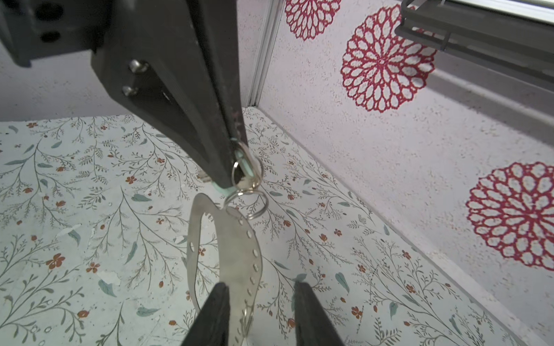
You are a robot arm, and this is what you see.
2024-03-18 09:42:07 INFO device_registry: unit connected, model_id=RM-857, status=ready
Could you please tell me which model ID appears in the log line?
RM-857

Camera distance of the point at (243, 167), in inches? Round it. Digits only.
4

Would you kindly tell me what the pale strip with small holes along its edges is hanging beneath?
It is hanging beneath a dark, angled arm with metal rings at its tip.

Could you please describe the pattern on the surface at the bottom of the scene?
It has a floral pattern of thin branching stems with small leaves and reddish flowers on a pale background.

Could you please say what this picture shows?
A dark mechanical arm holds metal rings and a pale strip with holes along its edges over a floral-patterned surface, with red lace-like round decorations on a pale wall or panel beside it.

